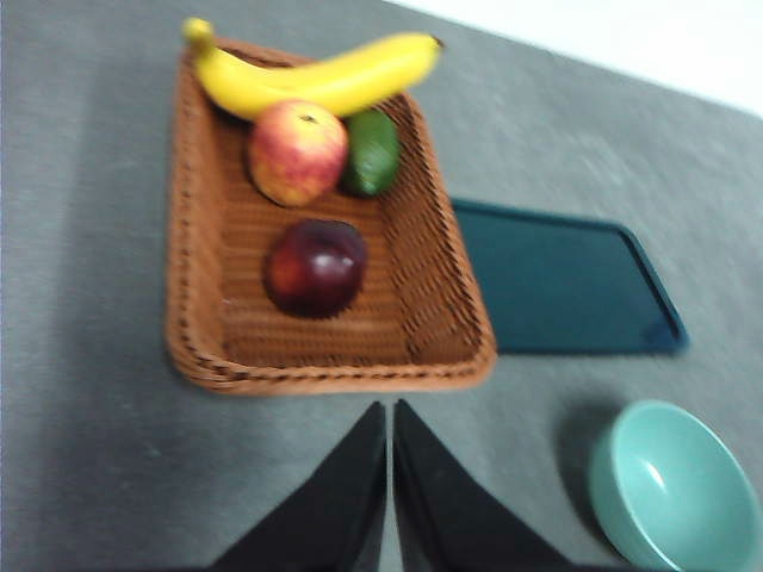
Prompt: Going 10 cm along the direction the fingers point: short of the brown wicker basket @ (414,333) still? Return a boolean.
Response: true

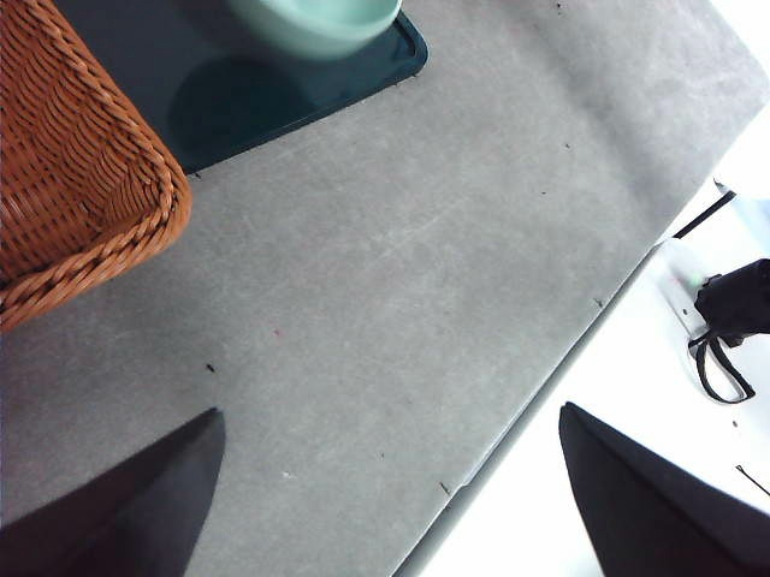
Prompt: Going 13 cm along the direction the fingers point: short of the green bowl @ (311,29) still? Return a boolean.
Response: true

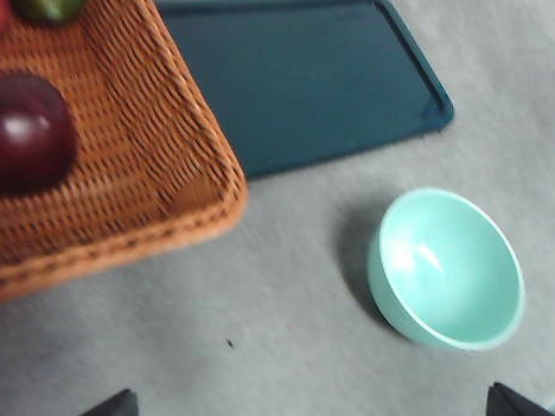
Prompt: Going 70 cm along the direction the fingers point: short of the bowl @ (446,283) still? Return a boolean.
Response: false

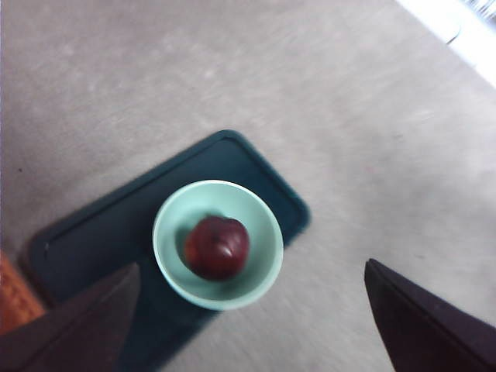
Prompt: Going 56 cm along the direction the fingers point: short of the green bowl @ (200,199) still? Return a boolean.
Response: false

